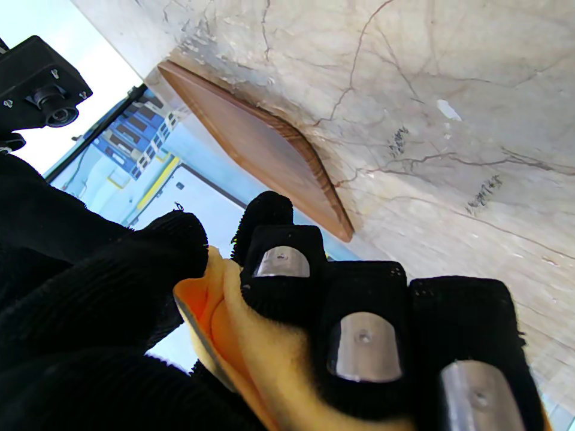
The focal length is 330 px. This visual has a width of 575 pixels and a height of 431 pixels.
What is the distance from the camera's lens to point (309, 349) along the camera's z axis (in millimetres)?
75

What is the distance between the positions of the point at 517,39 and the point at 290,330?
109 mm

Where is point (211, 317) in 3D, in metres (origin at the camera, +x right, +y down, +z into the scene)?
(-0.019, 0.026, 0.082)

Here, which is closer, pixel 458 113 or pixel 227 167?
pixel 458 113

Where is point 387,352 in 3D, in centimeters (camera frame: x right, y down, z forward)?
(1.9, 2.7, 6.2)

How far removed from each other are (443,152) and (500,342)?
12.6cm

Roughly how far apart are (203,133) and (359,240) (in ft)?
1.779

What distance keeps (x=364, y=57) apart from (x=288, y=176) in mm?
267

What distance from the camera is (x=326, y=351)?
6.6cm

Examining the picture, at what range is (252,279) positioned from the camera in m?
0.082

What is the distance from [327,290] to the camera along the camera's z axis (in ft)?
0.253

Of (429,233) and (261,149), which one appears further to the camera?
(261,149)

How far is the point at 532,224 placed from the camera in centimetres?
15.7

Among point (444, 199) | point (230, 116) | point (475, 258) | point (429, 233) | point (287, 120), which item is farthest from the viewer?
point (230, 116)

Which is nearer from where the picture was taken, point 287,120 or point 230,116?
point 287,120

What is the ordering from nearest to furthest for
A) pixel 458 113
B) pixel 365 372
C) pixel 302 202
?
pixel 365 372
pixel 458 113
pixel 302 202

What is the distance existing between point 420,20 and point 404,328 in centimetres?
11.0

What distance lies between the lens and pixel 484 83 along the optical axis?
118mm

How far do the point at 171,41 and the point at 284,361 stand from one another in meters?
0.396

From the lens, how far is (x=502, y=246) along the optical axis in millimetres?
193

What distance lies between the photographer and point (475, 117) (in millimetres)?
134

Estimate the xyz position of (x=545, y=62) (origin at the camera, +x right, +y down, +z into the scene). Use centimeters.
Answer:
(7.8, -4.6, 9.7)

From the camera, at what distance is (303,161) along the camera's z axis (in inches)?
12.72
